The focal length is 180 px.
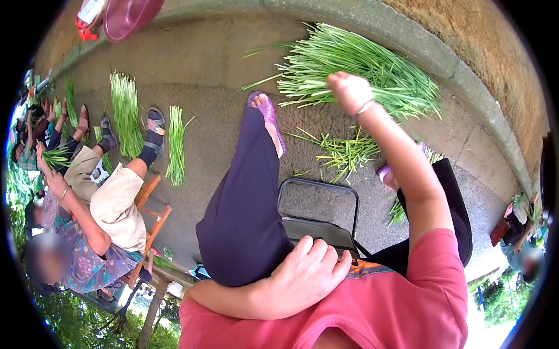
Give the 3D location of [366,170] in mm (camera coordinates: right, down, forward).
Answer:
(321, -22, 622)

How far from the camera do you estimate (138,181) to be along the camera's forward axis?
0.499m

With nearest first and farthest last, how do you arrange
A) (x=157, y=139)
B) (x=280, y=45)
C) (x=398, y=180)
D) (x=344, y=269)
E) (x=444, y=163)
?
1. (x=344, y=269)
2. (x=398, y=180)
3. (x=444, y=163)
4. (x=280, y=45)
5. (x=157, y=139)

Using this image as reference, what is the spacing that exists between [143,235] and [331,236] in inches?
30.45

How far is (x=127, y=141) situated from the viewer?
0.647 meters

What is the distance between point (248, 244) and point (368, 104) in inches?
11.78

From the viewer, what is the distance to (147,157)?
1.861 feet

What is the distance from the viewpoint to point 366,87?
0.932 feet

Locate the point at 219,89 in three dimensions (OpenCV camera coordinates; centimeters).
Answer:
(-20.4, -28.7, 51.5)

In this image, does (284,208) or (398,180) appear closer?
(398,180)

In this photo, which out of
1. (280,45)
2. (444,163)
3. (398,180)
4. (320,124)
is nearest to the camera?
(398,180)

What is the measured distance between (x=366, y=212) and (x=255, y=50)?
78.0 cm

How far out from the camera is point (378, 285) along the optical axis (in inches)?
7.40

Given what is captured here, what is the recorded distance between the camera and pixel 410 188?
0.240m

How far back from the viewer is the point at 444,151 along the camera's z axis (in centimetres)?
49.6

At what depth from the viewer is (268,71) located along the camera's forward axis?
46.5 cm

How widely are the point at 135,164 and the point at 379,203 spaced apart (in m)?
1.020

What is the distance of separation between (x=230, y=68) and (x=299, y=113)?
0.263m

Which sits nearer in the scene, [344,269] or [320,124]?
[344,269]

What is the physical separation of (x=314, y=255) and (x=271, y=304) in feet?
0.269

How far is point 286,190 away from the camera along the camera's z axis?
72.9 cm

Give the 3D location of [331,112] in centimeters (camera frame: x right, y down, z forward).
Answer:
(15.7, -20.2, 52.3)
